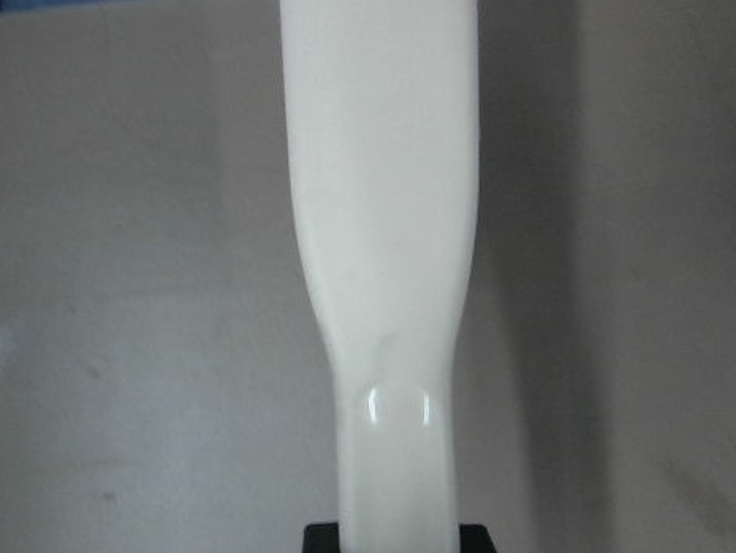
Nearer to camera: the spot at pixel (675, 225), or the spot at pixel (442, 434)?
the spot at pixel (442, 434)
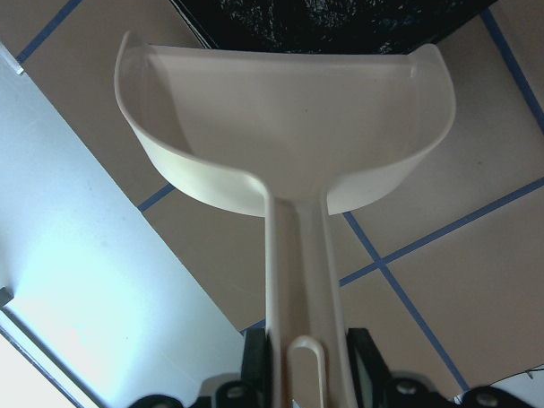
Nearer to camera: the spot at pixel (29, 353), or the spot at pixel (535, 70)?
the spot at pixel (535, 70)
